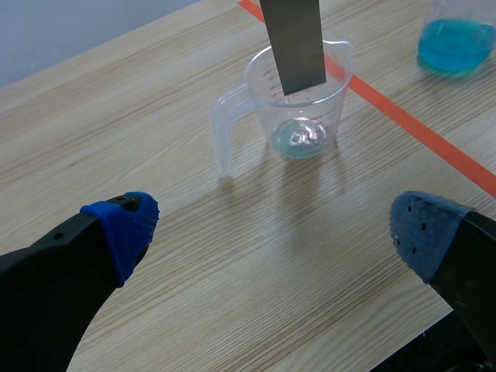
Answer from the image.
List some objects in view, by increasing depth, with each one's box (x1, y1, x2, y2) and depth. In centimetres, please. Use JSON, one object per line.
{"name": "clear plastic measuring cup", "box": [212, 41, 353, 176], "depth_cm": 25.9}
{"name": "orange tape strip", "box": [238, 0, 496, 198], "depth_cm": 27.9}
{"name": "cup with blue liquid", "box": [418, 0, 496, 72], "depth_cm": 31.6}

